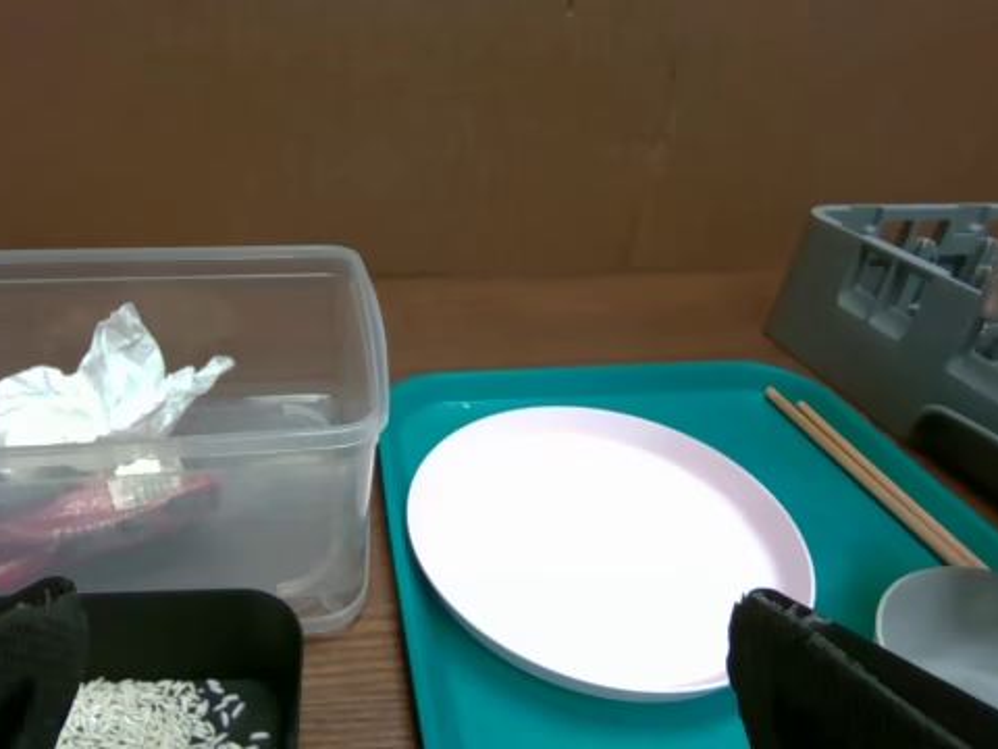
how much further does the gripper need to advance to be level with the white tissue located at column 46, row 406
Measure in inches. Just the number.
8.9
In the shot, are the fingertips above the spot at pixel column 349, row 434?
No.
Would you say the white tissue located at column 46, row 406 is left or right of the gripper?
left
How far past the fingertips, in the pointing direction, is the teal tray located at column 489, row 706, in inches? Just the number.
4.3
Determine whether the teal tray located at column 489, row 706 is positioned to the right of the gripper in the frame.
Yes.
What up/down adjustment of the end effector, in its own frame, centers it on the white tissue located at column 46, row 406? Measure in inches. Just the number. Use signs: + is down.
3.6
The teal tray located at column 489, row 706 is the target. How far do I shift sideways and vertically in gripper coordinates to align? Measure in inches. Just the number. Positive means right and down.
(1.2, 6.3)
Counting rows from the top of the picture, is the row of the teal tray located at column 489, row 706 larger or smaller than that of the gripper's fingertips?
Larger.
